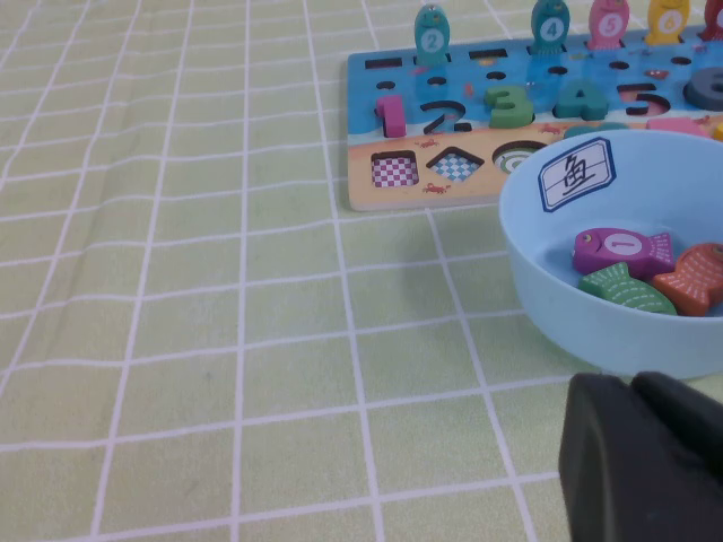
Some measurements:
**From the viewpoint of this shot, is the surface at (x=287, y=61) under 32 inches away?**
Yes.

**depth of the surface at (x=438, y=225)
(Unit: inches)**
13.7

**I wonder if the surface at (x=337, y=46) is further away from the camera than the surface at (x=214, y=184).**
Yes.

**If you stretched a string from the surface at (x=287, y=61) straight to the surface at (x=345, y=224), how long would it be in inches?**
8.2

